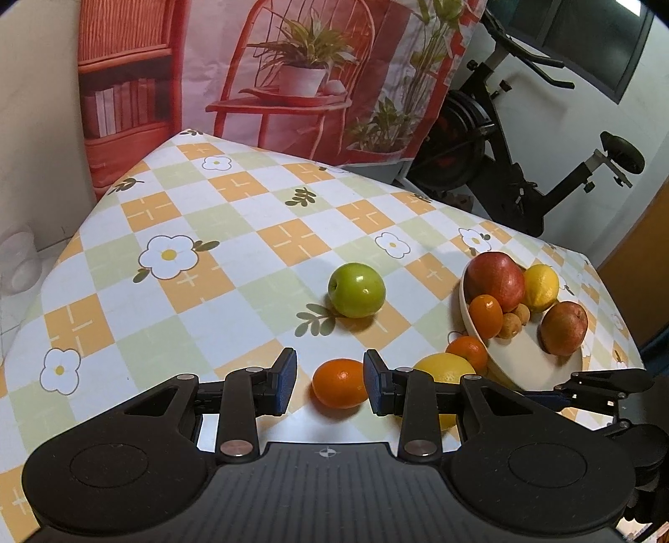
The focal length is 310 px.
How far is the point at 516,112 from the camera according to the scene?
1.132 m

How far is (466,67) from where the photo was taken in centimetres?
101.7

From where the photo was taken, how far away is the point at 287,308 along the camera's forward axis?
0.836 ft

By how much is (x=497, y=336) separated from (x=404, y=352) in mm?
118

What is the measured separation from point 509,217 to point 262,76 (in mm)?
1124

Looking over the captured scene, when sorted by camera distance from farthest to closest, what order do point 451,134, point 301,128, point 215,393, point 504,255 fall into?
point 451,134 → point 301,128 → point 504,255 → point 215,393

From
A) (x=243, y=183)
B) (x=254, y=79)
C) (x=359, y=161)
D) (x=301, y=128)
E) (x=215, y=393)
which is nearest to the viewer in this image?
(x=215, y=393)

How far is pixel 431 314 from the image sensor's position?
0.295 meters

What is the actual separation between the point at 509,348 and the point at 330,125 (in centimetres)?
80.6

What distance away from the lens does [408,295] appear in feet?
0.996

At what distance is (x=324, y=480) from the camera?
0.052m

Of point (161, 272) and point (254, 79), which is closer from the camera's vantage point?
point (161, 272)

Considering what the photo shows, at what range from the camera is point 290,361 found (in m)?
0.133

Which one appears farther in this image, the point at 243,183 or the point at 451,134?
the point at 451,134

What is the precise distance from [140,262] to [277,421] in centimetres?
17.8

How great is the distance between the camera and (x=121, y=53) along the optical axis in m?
0.349

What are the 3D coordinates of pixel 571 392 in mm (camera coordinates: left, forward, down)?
(-201, 189, 91)

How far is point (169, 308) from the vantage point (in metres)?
0.222

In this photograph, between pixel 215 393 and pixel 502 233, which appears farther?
pixel 502 233

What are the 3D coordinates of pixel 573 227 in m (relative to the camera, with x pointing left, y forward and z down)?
(-1.162, 1.135, -0.260)

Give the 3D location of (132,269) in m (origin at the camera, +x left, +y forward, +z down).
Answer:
(0.170, 0.233, -0.011)

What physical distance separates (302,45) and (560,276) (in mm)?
738

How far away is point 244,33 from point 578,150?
4.547ft
